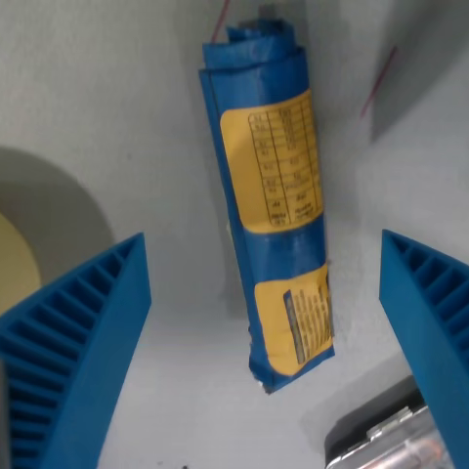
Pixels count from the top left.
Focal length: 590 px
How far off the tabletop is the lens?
9.3 inches

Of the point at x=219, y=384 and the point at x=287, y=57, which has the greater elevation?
the point at x=287, y=57

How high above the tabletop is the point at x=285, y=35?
1.0 inches

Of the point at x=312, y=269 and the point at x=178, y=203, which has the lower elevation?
the point at x=178, y=203

